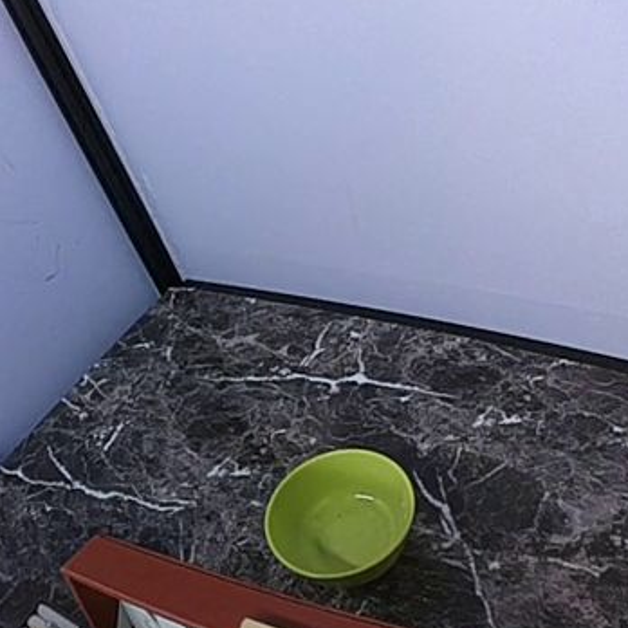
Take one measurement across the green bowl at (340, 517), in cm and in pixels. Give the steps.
Physical size ~ 10.6 cm
Edge pixels: (317, 580), (361, 450)
Size in pixels = sqrt((361 - 317)**2 + (580 - 450)**2) = 137 px
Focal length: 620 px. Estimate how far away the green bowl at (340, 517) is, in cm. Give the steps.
Depth = focal length * physical size / size in pixels = 620 * 10.6 / 137 = 48.0 cm
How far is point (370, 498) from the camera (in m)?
0.479
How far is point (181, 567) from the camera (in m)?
0.256
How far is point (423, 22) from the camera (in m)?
0.416
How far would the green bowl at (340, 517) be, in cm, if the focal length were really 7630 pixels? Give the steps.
Depth = focal length * physical size / size in pixels = 7630 * 10.6 / 137 = 590.4 cm
